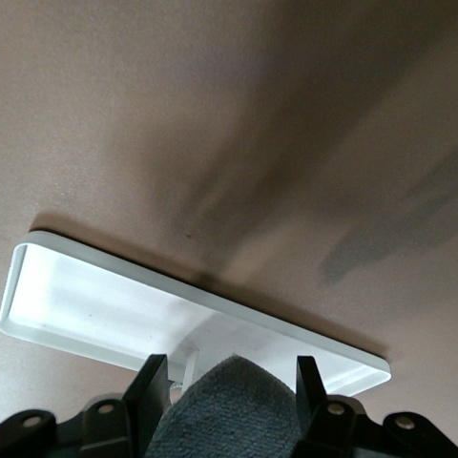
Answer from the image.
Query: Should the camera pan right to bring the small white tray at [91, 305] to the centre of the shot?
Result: no
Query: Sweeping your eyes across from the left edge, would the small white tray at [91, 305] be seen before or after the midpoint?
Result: before
